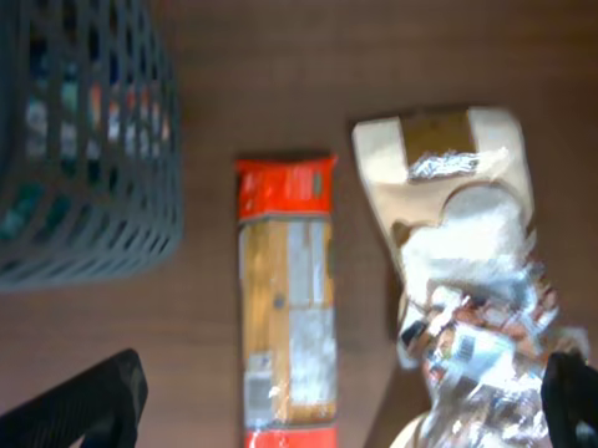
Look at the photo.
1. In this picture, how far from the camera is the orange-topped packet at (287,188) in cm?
I'd estimate 37.3 cm.
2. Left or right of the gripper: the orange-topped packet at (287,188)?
My answer: left.
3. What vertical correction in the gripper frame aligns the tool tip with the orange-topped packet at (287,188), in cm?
The gripper should go 5.5 cm down.
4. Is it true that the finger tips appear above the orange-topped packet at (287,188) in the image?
No.
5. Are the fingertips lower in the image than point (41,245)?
Yes.
